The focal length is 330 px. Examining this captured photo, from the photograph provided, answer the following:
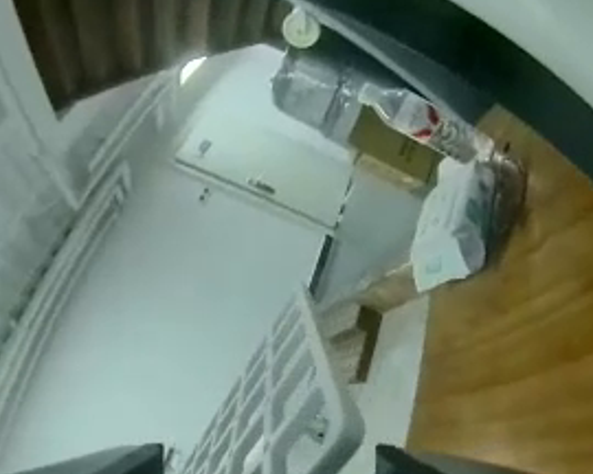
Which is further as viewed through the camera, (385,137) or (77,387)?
(77,387)

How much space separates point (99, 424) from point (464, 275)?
3.102 metres

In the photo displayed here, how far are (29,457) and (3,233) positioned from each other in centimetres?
196.8

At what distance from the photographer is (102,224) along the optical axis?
119.50 inches

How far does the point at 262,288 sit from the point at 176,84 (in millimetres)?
2601

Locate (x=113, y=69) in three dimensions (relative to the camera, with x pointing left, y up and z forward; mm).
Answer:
(1338, 1322, 2241)

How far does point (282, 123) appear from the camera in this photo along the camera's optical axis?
14.352 ft

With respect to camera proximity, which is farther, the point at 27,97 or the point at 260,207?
the point at 260,207

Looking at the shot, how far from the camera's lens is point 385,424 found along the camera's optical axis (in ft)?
5.377

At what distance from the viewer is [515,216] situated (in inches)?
15.66

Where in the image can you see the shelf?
[253,437]

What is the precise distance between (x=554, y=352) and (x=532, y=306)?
0.206 ft

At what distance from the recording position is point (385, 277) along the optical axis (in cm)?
195.4

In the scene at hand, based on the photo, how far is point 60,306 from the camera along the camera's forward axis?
101.87 inches

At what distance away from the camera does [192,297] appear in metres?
3.068

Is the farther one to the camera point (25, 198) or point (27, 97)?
point (25, 198)

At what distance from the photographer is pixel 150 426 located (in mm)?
2414

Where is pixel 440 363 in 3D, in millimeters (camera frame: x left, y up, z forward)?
(-193, -160, 404)
